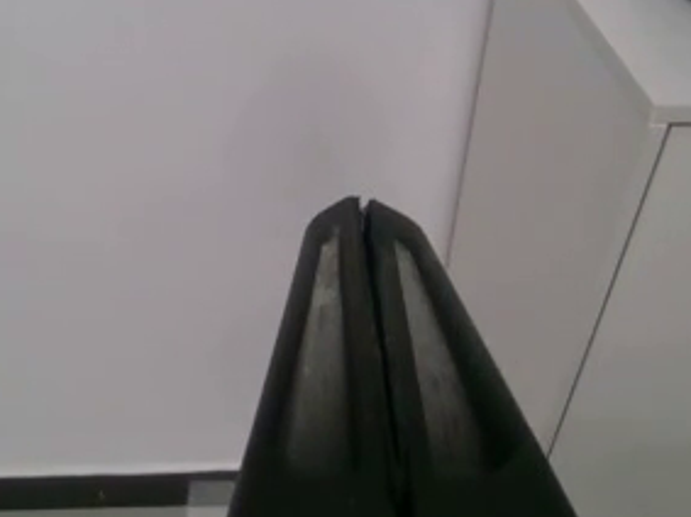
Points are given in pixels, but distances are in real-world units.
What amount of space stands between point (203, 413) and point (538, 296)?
58.8 centimetres

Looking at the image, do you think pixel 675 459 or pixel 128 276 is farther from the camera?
pixel 128 276

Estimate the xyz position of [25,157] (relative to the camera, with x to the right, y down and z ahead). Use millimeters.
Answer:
(-315, -100, 766)

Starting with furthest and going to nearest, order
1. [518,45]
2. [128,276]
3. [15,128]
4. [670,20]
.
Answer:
1. [128,276]
2. [15,128]
3. [518,45]
4. [670,20]

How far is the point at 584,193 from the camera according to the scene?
51.3 centimetres

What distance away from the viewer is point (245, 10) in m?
0.692

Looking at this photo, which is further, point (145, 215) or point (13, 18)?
point (145, 215)

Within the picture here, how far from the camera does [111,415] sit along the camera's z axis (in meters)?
1.047

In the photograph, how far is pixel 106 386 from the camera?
1004 mm

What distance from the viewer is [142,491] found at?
45.04 inches

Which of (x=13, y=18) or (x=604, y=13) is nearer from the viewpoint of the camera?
(x=604, y=13)

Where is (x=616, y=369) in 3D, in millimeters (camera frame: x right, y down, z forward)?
(180, 74, 545)

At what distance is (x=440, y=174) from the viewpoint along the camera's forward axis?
2.713 ft

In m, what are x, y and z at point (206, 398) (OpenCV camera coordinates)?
(-0.184, 0.184, 1.036)

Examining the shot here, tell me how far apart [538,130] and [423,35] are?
0.179 m

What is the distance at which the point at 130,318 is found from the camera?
927 mm

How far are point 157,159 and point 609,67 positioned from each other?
46.4 cm

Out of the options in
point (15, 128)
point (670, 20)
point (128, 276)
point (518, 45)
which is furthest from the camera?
point (128, 276)

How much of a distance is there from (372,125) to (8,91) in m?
0.342

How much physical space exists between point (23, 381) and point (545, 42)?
0.751 meters

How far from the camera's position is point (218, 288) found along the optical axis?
909mm

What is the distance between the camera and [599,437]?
1.985 feet

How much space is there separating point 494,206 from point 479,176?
5.9 centimetres
